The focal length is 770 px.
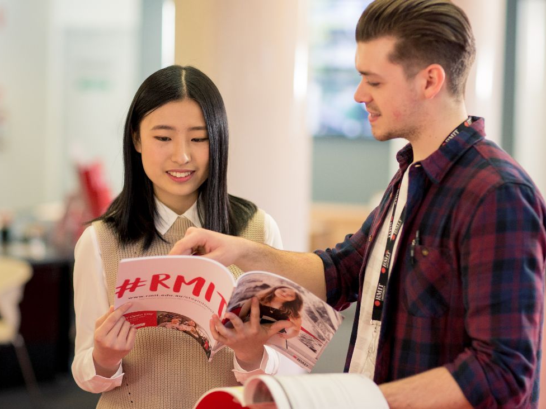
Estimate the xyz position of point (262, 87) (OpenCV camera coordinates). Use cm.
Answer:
(-4, -43, 284)

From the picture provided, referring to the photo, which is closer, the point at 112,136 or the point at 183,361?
the point at 183,361

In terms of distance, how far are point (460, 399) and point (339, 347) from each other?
4.36m

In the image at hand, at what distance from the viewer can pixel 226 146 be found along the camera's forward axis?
167 centimetres

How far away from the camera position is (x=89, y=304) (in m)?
1.60

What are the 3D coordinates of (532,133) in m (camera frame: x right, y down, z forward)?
(3.04, -0.83, 8.96)

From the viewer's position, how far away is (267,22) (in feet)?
9.23

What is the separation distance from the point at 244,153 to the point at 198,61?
1.22ft

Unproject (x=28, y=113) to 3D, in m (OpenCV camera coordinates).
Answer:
(-2.47, -0.93, 7.92)

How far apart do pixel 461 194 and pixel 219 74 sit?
5.33 feet

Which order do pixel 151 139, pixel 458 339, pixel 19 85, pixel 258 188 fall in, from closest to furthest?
pixel 458 339 < pixel 151 139 < pixel 258 188 < pixel 19 85

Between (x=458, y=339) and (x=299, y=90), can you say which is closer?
(x=458, y=339)

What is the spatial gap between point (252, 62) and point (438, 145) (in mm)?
1537

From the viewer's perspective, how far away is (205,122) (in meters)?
1.62

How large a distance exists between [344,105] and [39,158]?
397 cm

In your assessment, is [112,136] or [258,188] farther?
[112,136]

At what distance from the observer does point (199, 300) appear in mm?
1455

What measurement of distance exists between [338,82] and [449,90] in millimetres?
8794

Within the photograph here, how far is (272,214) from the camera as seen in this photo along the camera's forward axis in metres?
2.95

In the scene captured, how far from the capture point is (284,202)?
2.98 m

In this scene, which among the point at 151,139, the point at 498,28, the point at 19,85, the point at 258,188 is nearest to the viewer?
the point at 151,139

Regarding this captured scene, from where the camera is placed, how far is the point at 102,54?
8.67 meters

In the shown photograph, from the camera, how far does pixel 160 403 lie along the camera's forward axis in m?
1.63
